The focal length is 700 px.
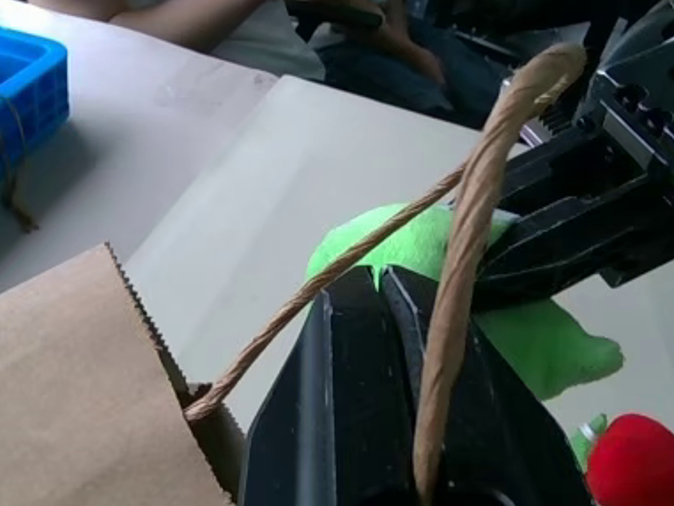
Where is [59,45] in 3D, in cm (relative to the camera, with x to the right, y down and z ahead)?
(-19.6, -14.7, 48.3)

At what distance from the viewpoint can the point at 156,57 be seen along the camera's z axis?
2.089 feet

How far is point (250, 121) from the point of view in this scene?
1.872ft

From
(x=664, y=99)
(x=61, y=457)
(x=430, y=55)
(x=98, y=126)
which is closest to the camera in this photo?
(x=61, y=457)

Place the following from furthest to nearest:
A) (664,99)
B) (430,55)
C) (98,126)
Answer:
(430,55) > (98,126) > (664,99)

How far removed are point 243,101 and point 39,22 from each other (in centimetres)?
22.7

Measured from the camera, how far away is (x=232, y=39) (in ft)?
2.816

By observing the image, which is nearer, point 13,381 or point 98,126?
point 13,381

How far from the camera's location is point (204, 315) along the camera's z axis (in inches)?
15.29

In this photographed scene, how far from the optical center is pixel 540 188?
0.602ft

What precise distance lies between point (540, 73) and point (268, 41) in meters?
0.871

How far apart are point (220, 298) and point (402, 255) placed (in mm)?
291

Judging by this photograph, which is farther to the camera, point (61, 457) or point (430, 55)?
point (430, 55)

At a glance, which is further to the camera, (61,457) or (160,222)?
(160,222)

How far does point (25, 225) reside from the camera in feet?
1.354

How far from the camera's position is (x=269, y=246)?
44.8 cm

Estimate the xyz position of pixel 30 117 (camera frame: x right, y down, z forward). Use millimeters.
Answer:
(-202, -90, 452)

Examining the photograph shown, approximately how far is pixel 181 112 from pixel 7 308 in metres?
0.453

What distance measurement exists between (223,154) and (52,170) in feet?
0.407

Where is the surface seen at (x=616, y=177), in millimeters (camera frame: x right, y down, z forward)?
(76, -21, 192)

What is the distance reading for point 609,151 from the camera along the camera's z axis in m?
0.189

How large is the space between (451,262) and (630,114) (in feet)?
0.448

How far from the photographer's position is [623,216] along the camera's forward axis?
0.170 metres
